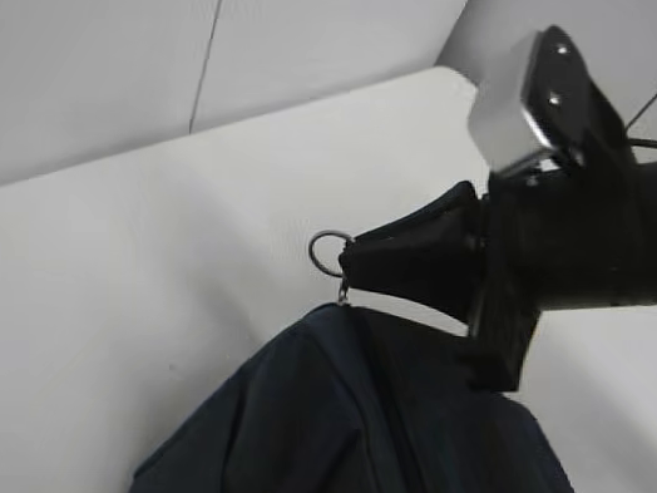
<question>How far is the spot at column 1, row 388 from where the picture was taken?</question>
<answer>14.6 inches</answer>
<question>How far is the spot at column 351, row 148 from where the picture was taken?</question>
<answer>22.0 inches</answer>
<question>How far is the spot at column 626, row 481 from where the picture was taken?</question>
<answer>18.5 inches</answer>
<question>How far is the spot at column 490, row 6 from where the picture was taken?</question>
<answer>31.5 inches</answer>
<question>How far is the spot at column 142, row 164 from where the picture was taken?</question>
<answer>18.3 inches</answer>
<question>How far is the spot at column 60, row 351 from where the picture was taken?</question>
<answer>15.2 inches</answer>
